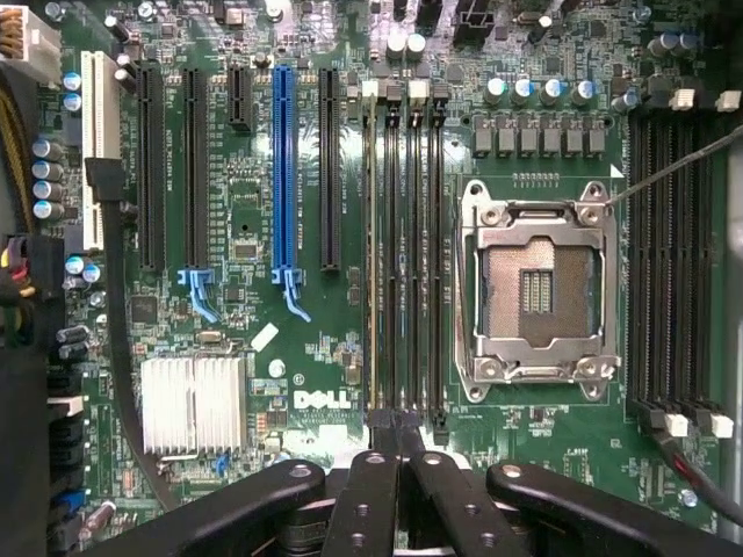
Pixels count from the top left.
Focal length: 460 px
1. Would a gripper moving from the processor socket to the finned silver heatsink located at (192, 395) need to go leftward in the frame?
yes
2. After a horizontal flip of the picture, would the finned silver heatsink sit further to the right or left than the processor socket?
right
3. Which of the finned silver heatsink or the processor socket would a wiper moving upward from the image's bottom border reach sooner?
the finned silver heatsink
